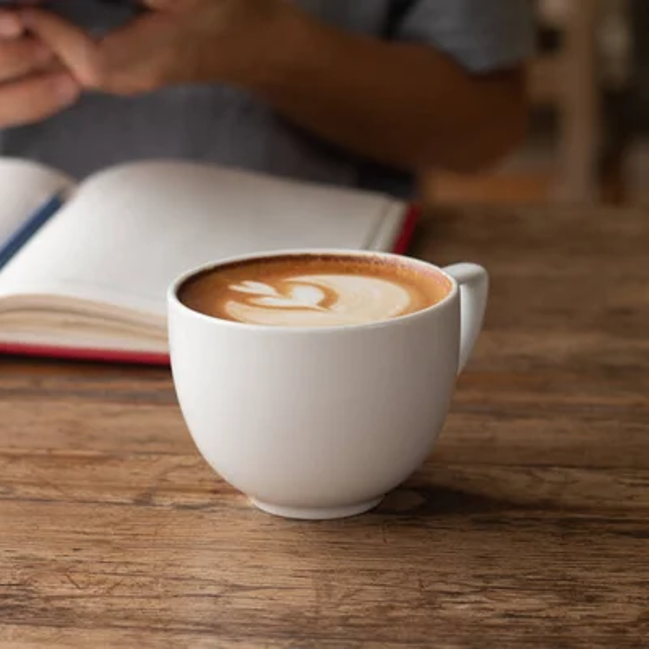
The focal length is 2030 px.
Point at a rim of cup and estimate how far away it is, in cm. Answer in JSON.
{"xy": [313, 252], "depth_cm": 70.6}
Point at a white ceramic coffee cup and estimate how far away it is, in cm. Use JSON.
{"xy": [322, 393], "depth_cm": 63.7}
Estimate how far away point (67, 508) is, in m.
0.690
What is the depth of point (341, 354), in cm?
63.3
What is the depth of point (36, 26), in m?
0.969
